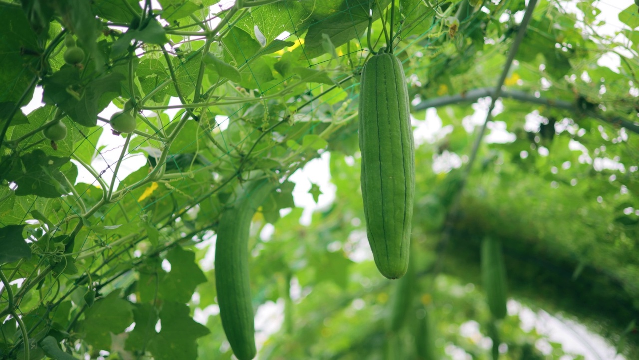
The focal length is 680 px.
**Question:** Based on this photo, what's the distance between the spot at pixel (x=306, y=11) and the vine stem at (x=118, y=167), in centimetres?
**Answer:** 36.5 centimetres

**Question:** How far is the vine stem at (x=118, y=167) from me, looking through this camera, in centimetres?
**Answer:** 100.6 centimetres

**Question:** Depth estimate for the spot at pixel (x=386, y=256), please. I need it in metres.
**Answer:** 0.878 metres

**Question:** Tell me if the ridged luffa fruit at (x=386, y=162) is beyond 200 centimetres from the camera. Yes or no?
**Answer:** no

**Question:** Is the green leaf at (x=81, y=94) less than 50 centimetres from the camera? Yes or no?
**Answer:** no

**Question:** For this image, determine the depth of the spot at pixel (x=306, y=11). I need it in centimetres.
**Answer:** 101.4 centimetres

